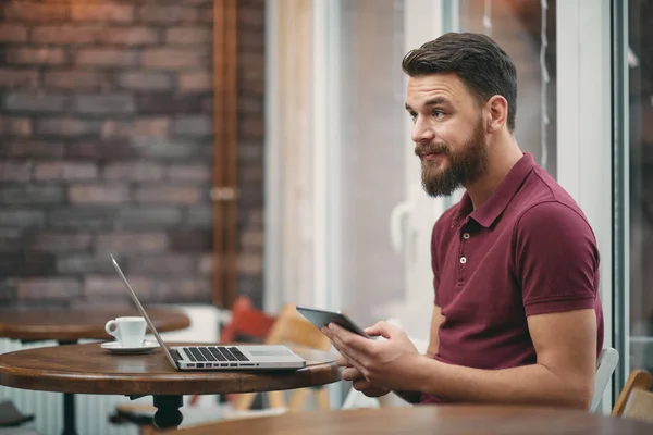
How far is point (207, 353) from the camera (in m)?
3.162
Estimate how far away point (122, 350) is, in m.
3.394
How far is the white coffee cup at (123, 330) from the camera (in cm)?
342.5
